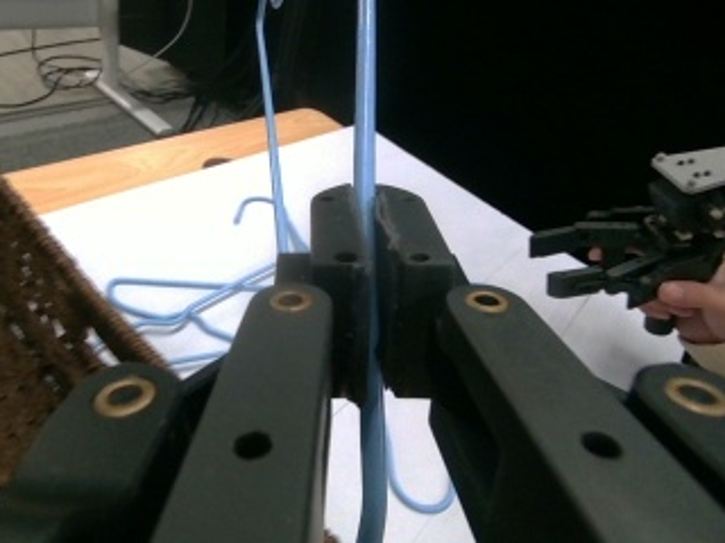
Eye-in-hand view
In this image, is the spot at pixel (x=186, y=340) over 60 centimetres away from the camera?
No.
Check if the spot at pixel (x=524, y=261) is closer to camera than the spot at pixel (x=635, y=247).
No.
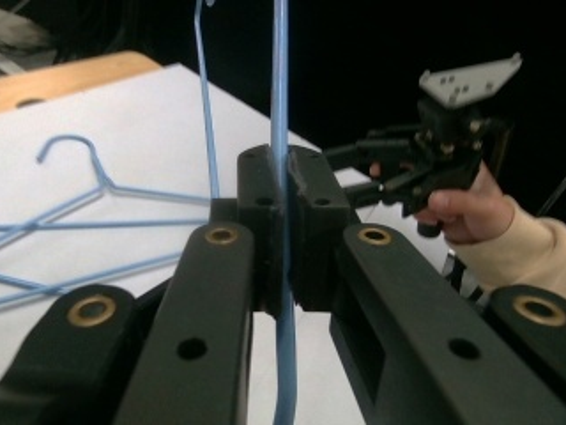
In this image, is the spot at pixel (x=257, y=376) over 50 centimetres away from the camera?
No.
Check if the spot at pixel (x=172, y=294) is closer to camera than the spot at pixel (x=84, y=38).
Yes.
